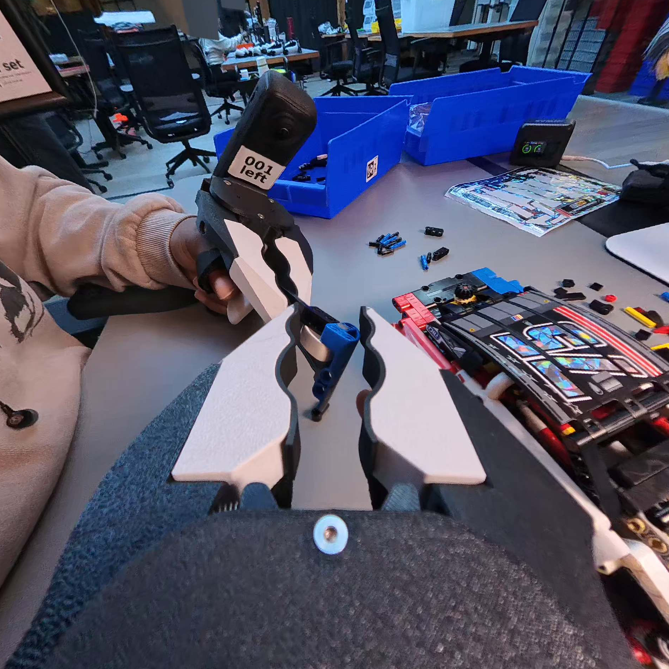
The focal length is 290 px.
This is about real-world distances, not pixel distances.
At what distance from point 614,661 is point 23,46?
2.815 feet

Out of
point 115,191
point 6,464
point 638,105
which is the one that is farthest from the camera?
point 638,105

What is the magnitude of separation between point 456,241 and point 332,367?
30.6cm

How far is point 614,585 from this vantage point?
0.14 meters

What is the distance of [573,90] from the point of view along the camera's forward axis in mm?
495

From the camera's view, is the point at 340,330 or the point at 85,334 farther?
the point at 85,334

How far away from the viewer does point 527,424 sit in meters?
0.15

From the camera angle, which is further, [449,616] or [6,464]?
[6,464]

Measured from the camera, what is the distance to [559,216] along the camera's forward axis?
367 millimetres

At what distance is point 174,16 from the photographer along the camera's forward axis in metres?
4.48

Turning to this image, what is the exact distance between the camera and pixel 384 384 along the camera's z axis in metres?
0.09

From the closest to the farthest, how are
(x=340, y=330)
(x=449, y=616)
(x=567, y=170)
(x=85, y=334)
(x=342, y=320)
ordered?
(x=449, y=616)
(x=340, y=330)
(x=342, y=320)
(x=85, y=334)
(x=567, y=170)

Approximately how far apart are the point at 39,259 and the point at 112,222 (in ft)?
0.35

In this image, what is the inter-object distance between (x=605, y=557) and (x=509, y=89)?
636 millimetres

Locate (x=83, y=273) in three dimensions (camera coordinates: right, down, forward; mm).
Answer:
(-269, -66, 305)

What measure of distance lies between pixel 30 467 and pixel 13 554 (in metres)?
0.05

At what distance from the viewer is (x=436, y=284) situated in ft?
0.76

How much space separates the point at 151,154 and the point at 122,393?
14.380ft

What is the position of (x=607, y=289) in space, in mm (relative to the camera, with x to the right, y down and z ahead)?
(264, -43, 275)

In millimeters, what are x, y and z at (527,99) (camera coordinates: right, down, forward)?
(333, -403, 490)

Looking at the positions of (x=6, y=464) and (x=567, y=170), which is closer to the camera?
(x=6, y=464)

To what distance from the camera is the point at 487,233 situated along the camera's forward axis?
364mm

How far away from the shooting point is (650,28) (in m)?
3.06
